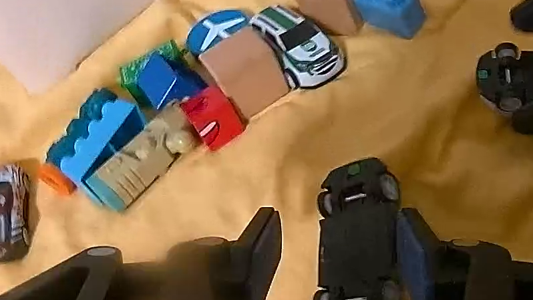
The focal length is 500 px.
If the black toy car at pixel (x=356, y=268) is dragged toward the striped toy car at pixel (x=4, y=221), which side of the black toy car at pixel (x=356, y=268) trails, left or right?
Right
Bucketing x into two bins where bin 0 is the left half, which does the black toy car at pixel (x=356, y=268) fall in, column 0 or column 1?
Column 1
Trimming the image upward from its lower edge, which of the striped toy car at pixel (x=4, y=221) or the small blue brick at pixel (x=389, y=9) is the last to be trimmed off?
The small blue brick
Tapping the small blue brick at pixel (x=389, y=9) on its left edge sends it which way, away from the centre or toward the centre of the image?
Away from the centre
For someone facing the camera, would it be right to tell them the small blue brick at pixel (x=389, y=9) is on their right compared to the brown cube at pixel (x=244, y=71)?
No
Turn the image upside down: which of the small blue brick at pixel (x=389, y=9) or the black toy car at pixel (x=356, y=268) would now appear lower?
The small blue brick
